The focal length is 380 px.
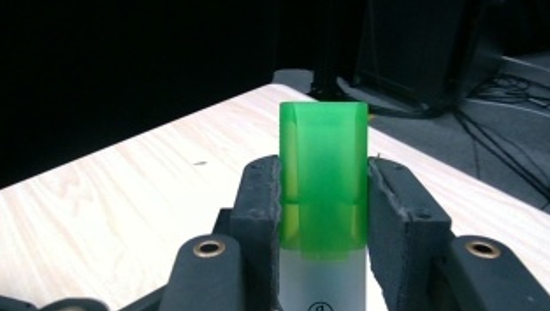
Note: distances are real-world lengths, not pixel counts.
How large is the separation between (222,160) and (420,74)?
145.3 centimetres

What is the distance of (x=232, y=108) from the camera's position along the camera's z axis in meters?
0.582

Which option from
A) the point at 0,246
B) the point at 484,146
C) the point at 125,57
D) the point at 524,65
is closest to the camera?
the point at 0,246

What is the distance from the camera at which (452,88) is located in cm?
169.9

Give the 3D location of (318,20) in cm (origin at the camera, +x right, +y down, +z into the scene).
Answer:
(17.9, -54.8, 155.2)

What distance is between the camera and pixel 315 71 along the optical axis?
5.532 ft

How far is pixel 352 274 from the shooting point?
9.5 cm

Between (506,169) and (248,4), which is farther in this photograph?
(506,169)

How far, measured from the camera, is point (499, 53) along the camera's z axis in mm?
1942

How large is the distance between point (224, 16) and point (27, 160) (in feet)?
1.841

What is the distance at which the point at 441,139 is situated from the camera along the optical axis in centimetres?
162.7

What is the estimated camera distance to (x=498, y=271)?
6.2 centimetres

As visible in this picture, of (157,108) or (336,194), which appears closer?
(336,194)

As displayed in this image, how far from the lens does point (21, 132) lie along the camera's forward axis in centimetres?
79.1

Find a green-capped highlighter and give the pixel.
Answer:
(322, 216)

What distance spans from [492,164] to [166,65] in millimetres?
1287

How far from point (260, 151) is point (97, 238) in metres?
0.209

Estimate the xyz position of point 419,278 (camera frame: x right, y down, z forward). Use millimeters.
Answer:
(28, 24, 73)
